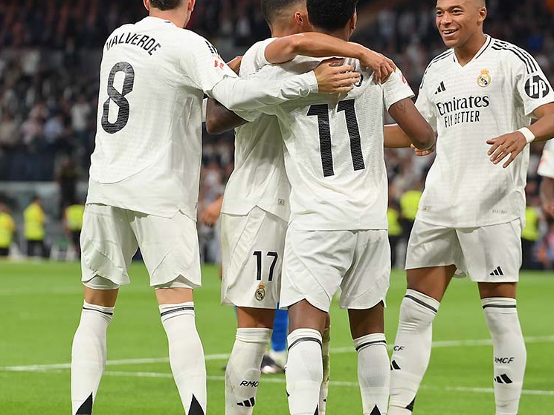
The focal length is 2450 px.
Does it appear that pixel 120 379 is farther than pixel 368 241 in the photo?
Yes

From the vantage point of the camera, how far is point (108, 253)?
1238cm

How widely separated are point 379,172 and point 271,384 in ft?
24.5

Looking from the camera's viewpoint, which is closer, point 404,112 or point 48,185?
point 404,112

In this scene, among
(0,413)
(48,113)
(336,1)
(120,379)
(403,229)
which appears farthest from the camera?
(48,113)

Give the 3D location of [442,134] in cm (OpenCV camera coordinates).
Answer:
(97, -43, 1435)

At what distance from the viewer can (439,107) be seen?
1443cm

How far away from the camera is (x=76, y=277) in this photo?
50.3 m

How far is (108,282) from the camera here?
41.2 ft

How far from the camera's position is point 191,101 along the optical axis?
1260 centimetres

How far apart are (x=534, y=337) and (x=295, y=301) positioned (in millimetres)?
17111

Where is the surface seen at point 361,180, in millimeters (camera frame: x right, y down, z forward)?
(411, -131, 11986)

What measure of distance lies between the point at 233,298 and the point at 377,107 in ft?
4.05

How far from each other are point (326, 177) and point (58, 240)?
5712 centimetres

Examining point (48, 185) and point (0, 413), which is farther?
point (48, 185)

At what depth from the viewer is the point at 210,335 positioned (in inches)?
1088

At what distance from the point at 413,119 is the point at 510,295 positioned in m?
1.95

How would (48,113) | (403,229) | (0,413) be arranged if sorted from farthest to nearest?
(48,113) > (403,229) > (0,413)

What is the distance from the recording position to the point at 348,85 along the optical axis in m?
11.6

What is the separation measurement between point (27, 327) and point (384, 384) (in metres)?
16.5

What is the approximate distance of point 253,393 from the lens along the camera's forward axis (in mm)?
12428

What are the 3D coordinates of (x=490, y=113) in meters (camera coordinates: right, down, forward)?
(1.22, -0.54, 13.94)

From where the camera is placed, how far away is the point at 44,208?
2735 inches
